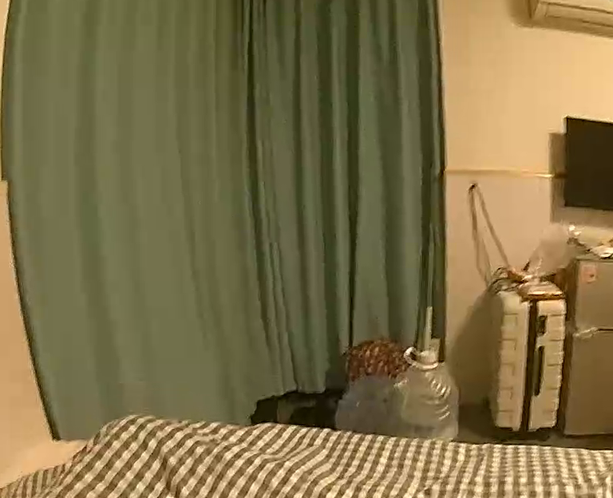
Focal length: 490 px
Looking through the camera, pixel column 526, row 52 is about 217 cm away.
Pixel column 361, row 220 and pixel column 555, row 399 differ in depth, and the closer of them is pixel column 555, row 399.
As far as I can tell, pixel column 152, row 409 is 145 cm from the camera.
Pixel column 293, row 454 lies at roughly 64 cm from the camera.
Out of pixel column 152, row 283 and pixel column 372, row 382, the one further from the camera is pixel column 372, row 382.
